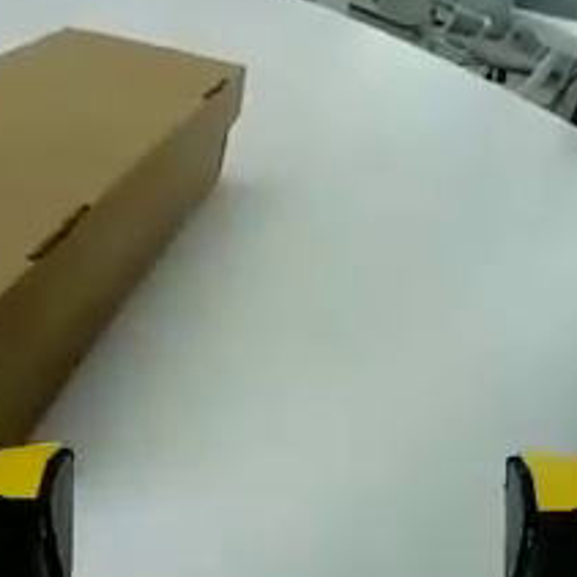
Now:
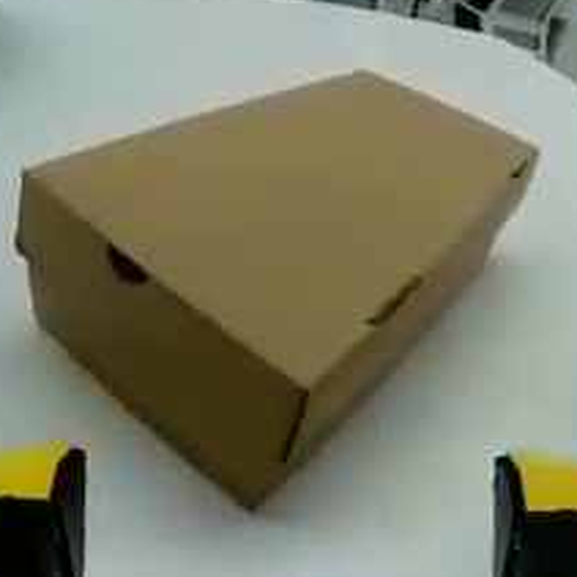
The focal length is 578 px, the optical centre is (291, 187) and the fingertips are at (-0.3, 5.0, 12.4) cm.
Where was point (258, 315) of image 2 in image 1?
out of view
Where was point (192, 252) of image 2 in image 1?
out of view
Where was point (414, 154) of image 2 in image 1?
[102, 94]
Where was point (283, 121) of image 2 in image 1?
out of view
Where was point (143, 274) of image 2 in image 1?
out of view
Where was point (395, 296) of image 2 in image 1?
[59, 229]
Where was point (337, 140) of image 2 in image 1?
[25, 97]
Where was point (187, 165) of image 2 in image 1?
out of view
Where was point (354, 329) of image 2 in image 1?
[18, 266]
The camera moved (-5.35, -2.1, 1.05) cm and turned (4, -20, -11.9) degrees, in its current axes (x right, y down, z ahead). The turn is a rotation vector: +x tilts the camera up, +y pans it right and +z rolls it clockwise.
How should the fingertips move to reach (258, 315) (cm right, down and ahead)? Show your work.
Same point in image 1: out of view, so can't triangulate
Depth ≈ 18.9 cm
Right of the camera = (x - centre x) × depth / focal length = (258 - 291) × 18.9 / 578 = -1.1 cm
Down from the camera = (y - centre y) × depth / focal length = (315 - 187) × 18.9 / 578 = 4.2 cm
From the fingertips = (right, down, depth) - fingertips = (-1.1, 4.2, 18.9) - (-0.3, 5.0, 12.4) = (-0.8, -0.8, 6.5) cm
Would the fingertips close on that exact spot? no
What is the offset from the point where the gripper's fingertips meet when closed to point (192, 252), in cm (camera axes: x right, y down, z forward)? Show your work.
Same point in image 1: out of view, so can't triangulate
Depth ≈ 21.1 cm
Right of the camera = (x - centre x) × depth / focal length = (192 - 291) × 21.1 / 578 = -3.6 cm
Down from the camera = (y - centre y) × depth / focal length = (252 - 187) × 21.1 / 578 = 2.4 cm
From the fingertips = (right, down, depth) - fingertips = (-3.6, 2.4, 21.1) - (-0.3, 5.0, 12.4) = (-3.3, -2.6, 8.7) cm
Would the fingertips close on that exact spot? no
